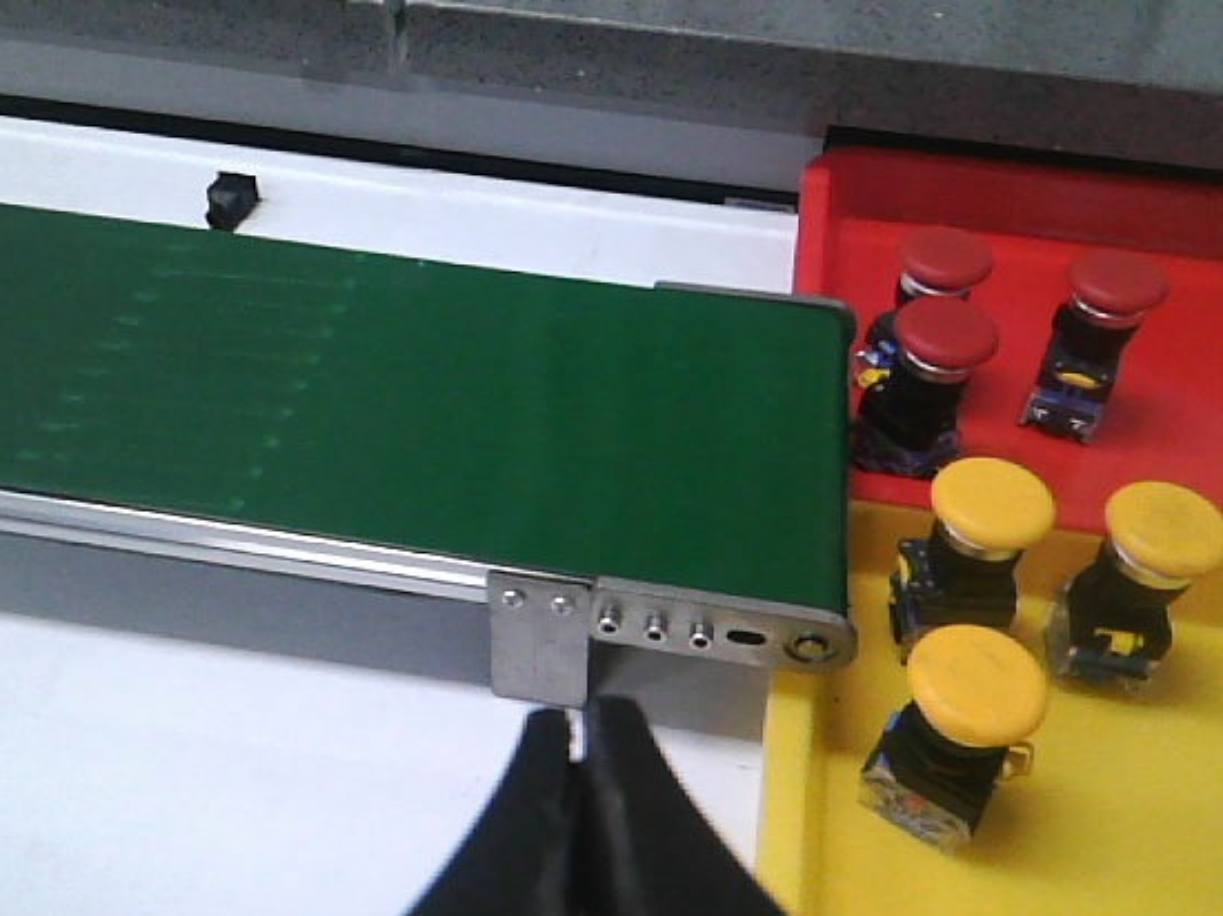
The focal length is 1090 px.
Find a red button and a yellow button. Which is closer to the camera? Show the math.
Red button: at (946, 332), depth ≈ 40.5 cm
Yellow button: at (975, 683), depth ≈ 30.5 cm
Compare the depths: 30.5 < 40.5
Closer to the camera: yellow button
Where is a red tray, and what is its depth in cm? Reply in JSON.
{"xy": [1201, 403], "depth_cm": 49.4}
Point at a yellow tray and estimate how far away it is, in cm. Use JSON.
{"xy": [1112, 910], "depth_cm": 33.6}
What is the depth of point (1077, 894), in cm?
34.0
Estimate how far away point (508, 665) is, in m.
0.37
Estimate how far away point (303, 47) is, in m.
0.57
